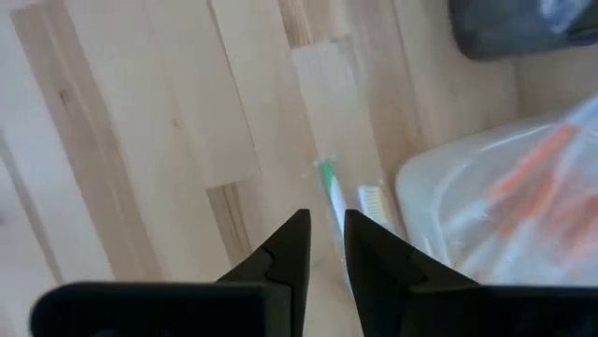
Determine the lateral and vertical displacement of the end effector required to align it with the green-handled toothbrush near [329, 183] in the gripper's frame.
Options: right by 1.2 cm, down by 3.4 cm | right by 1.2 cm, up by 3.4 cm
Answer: right by 1.2 cm, down by 3.4 cm
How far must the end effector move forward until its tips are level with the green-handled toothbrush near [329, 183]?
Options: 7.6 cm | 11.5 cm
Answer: 11.5 cm
